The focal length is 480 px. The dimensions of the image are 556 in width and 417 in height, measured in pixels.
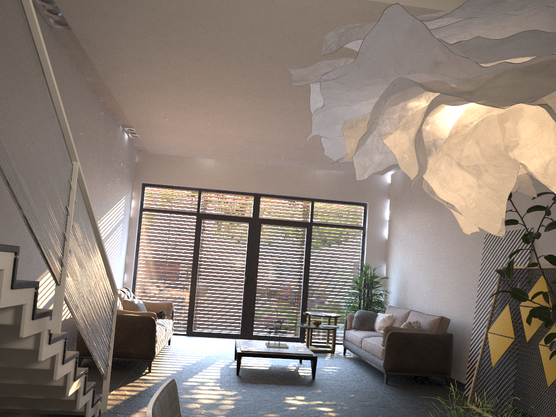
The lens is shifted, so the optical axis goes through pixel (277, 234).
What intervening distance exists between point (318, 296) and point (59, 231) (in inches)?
296

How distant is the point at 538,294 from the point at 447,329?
254cm

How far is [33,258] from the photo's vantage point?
15.5ft

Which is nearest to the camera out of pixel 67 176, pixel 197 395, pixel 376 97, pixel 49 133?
pixel 376 97

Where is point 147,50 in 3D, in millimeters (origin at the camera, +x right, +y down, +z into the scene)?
(-1286, -1820, 4736)

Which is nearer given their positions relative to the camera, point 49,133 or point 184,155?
point 49,133

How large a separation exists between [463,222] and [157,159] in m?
8.71

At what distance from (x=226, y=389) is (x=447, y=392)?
277 cm

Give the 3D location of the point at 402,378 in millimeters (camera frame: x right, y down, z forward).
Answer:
(1734, 2002, 6720)

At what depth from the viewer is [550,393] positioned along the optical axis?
426cm

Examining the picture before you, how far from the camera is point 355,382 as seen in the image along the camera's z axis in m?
6.21

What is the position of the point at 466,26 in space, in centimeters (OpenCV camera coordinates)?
(41, -45, 104)

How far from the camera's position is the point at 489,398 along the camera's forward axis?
17.7 ft

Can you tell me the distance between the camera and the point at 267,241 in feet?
31.9

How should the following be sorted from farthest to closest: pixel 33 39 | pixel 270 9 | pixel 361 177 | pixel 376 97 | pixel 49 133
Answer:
pixel 270 9
pixel 49 133
pixel 33 39
pixel 361 177
pixel 376 97

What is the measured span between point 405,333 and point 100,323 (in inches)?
160

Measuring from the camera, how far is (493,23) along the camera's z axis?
1026mm

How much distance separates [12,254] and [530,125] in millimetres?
2129

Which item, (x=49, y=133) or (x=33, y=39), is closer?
(x=33, y=39)

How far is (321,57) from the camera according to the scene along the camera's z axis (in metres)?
4.63

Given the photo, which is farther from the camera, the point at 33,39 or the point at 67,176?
the point at 67,176

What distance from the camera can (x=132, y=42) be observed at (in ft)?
15.0

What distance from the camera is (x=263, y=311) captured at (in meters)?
9.61
